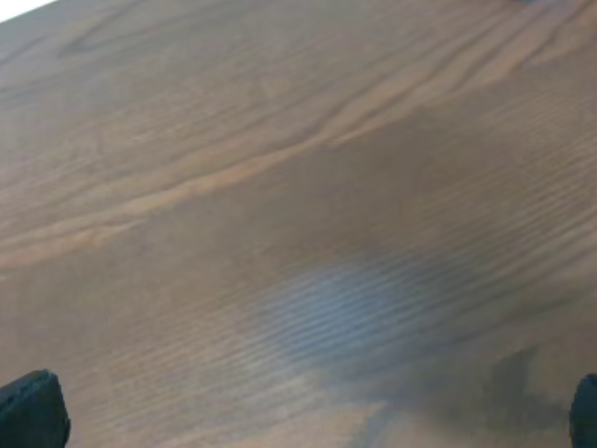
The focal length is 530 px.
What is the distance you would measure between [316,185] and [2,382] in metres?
0.236

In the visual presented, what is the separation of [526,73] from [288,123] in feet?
0.581

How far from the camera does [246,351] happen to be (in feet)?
1.002

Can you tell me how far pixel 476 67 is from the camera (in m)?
0.389

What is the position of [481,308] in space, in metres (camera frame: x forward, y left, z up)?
(0.288, -0.102, -0.047)

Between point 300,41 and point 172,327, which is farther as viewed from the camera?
point 300,41

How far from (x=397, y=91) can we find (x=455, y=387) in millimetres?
222

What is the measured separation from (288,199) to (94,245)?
0.143 metres

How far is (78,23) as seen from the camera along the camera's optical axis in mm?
542

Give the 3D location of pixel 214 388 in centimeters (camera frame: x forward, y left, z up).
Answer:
(29.8, 4.7, -9.3)

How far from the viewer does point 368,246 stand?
32.5cm

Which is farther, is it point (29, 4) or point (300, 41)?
point (29, 4)

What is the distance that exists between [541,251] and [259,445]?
0.623ft

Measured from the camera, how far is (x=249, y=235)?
13.78 inches

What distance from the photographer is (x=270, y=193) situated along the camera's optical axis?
36.5cm

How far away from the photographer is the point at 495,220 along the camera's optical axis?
315 millimetres

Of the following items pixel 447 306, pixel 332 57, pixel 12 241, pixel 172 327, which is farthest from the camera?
pixel 332 57

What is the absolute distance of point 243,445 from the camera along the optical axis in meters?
0.277

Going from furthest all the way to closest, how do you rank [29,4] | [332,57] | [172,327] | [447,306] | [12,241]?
[29,4], [332,57], [12,241], [172,327], [447,306]

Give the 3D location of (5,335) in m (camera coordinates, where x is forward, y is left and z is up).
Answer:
(0.349, 0.193, -0.074)

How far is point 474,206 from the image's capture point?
1.062 ft

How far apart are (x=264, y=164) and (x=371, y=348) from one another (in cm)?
15.9

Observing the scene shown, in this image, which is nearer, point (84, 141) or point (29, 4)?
point (84, 141)
